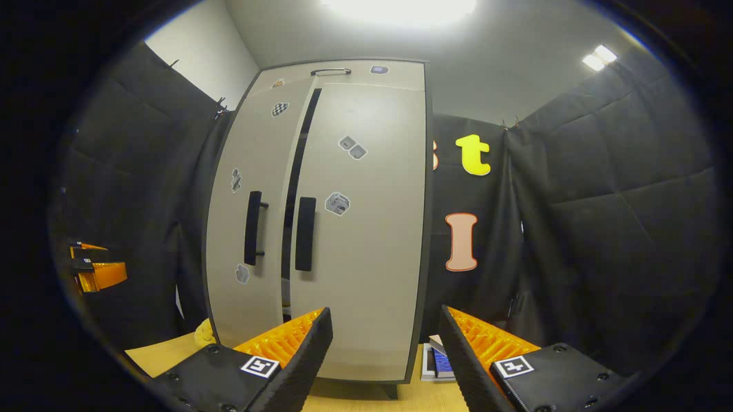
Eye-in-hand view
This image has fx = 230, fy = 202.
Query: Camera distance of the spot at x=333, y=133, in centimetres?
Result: 43.6 centimetres
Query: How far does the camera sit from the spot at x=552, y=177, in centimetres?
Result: 65.0 centimetres
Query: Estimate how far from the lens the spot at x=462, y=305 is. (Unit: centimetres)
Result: 92.4 centimetres
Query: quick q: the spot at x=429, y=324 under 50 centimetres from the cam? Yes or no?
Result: no
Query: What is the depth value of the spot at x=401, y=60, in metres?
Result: 0.510 metres
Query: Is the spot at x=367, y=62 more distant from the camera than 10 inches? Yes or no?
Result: yes
